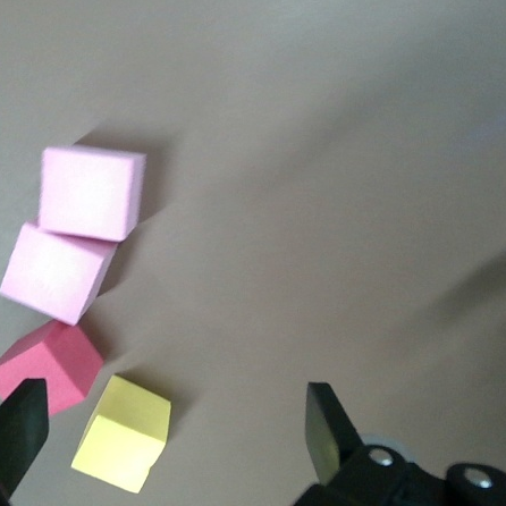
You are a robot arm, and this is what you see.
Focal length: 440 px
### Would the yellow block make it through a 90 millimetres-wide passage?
yep

